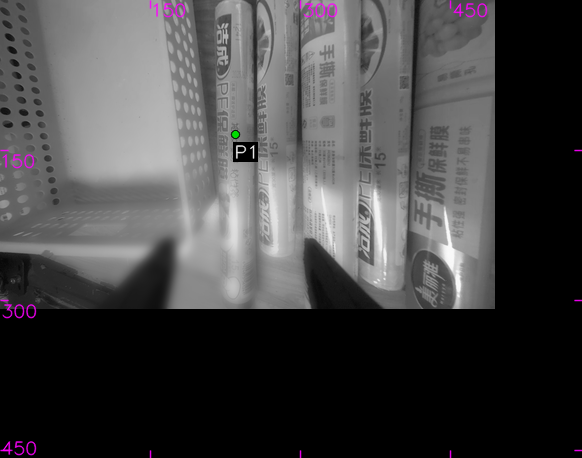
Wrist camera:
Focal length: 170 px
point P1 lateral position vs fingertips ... Left 0.9 cm
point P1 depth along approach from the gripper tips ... 9.8 cm
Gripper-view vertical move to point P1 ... Up
